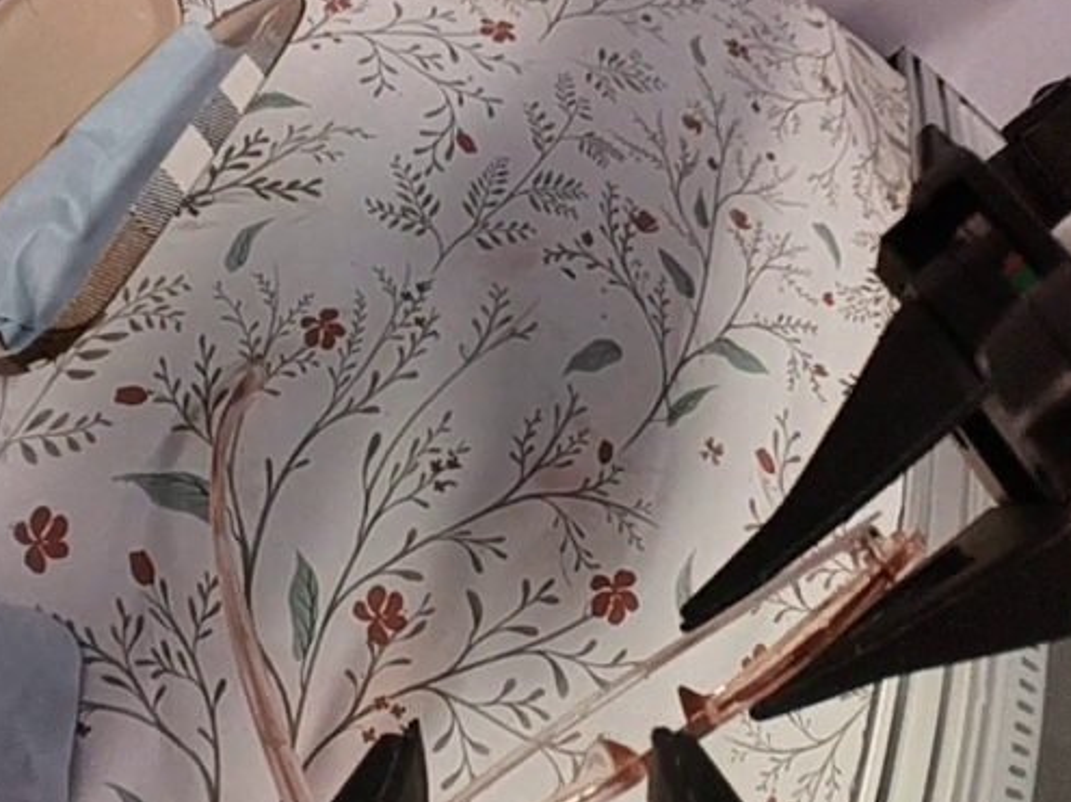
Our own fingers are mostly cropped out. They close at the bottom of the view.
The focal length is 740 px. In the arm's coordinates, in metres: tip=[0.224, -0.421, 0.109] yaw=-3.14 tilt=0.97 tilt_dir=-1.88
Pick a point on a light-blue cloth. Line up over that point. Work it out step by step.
Light-blue cloth: pixel (87, 165)
Going straight down, the gripper lands at: (379, 743)
Offset right in the picture ≈ -0.112 m
Offset up in the picture ≈ 0.150 m
Picture right, in the arm's axes = (cos(yaw), sin(yaw)) = (cos(-3.14), sin(-3.14)) = (-1.000, -0.002)
Picture up, in the arm's axes = (-sin(yaw), cos(yaw)) = (0.002, -1.000)
Move = offset right × picture right + offset up × picture up = -0.112 × (-1.000, -0.002) + 0.150 × (0.002, -1.000) = (0.112, -0.150) m
New position = tip + move = (0.224, -0.421) + (0.112, -0.150) = (0.336, -0.571) m
Length of the move = √(0.112² + (-0.150)²) = 0.187 m
Lined up before the move (within 0.02 m)? 0.187 ≥ 0.02, so no
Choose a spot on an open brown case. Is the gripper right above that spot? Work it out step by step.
Open brown case: pixel (1, 78)
Going straight down, the gripper lands at: (379, 743)
Offset right in the picture ≈ -0.151 m
Offset up in the picture ≈ 0.170 m
Picture right, in the arm's axes = (cos(yaw), sin(yaw)) = (cos(-3.14), sin(-3.14)) = (-1.000, -0.002)
Picture up, in the arm's axes = (-sin(yaw), cos(yaw)) = (0.002, -1.000)
Move = offset right × picture right + offset up × picture up = -0.151 × (-1.000, -0.002) + 0.170 × (0.002, -1.000) = (0.151, -0.170) m
New position = tip + move = (0.224, -0.421) + (0.151, -0.170) = (0.375, -0.591) m
Length of the move = √(0.151² + (-0.170)²) = 0.227 m
Lined up (within 0.02 m)? 0.227 ≥ 0.02, so no
